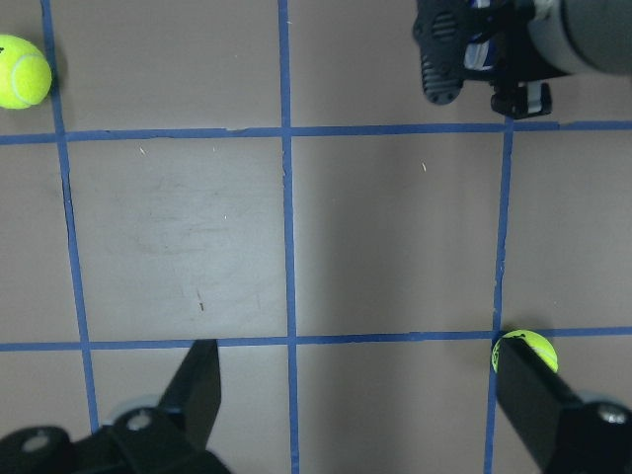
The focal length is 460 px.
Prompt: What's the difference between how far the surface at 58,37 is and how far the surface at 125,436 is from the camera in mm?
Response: 383mm, approximately.

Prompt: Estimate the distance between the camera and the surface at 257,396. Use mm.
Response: The depth is 535mm.

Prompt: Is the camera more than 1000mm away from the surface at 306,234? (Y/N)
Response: N

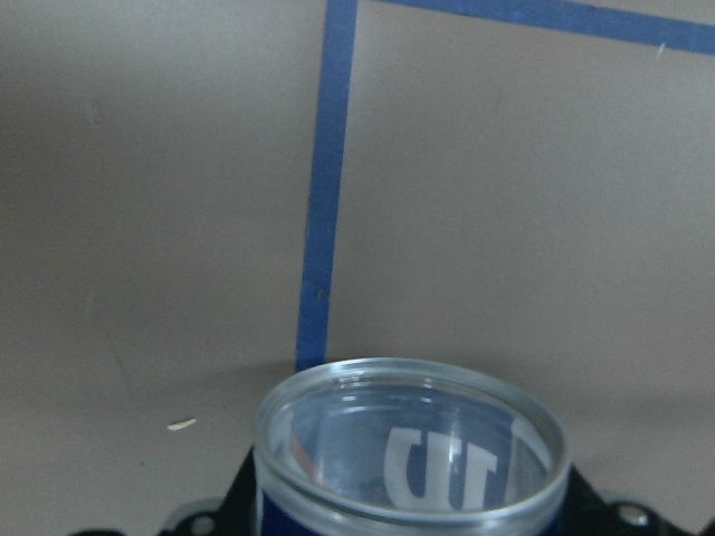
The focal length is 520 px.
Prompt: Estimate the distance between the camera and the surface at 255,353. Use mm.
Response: The depth is 175mm.

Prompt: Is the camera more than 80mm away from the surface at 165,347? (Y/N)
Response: Y

